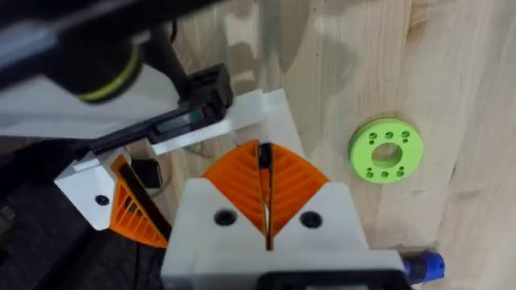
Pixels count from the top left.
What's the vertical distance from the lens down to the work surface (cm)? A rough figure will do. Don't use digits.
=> thirty-five centimetres
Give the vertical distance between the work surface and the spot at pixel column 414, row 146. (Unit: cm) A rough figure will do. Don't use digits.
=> two centimetres
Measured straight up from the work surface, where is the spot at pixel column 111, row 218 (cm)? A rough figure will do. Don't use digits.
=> eighteen centimetres
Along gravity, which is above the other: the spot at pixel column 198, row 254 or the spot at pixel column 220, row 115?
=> the spot at pixel column 198, row 254
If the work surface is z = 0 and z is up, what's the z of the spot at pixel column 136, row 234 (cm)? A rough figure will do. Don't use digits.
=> seventeen centimetres
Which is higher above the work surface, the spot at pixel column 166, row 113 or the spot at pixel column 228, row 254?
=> the spot at pixel column 228, row 254
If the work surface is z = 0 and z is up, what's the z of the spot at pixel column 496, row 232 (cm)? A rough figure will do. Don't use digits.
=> zero centimetres
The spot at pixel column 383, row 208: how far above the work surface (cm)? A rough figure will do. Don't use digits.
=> zero centimetres
